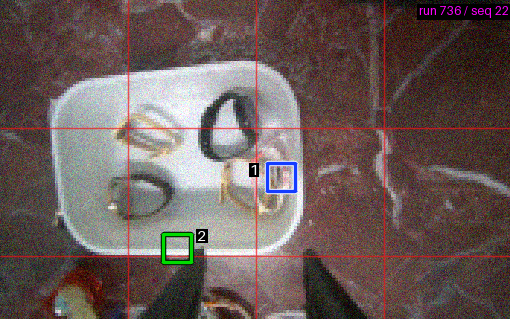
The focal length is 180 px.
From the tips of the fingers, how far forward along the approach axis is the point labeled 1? about 9.2 centimetres
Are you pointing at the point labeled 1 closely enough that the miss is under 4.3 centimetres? yes
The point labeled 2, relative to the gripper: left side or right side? left
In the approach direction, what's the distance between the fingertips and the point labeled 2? about 5.6 centimetres
